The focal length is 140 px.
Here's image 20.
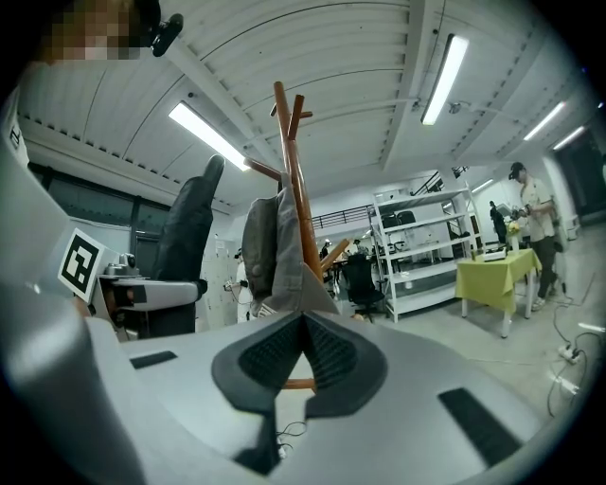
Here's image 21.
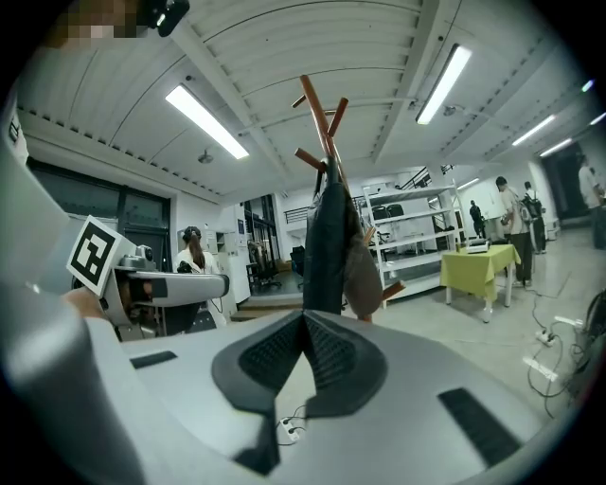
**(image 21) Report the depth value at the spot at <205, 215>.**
112.6in

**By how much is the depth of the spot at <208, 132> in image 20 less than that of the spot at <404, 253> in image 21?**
148.3in

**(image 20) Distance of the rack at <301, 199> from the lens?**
9.5in

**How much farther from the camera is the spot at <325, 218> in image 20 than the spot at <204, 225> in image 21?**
199.9in

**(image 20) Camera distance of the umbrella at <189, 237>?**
5.9in

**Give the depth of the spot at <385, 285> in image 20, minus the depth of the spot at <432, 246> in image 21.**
-70.5in

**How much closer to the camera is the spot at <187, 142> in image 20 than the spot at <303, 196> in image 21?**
157.6in

